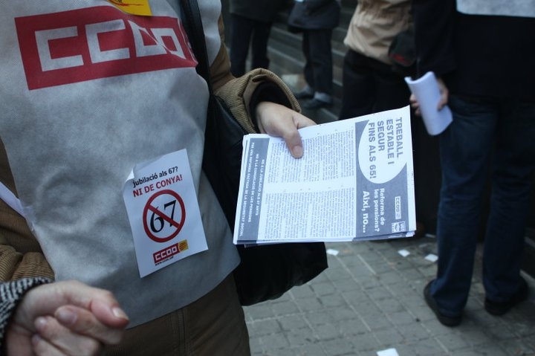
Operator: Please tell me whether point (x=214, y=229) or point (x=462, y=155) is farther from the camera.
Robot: point (x=462, y=155)
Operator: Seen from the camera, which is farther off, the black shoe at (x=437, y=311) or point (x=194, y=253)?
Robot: the black shoe at (x=437, y=311)
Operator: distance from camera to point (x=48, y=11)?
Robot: approx. 1.80 m
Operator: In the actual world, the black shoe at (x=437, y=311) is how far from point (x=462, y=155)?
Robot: approx. 0.62 m
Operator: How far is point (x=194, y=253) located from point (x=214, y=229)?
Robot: approx. 0.07 m
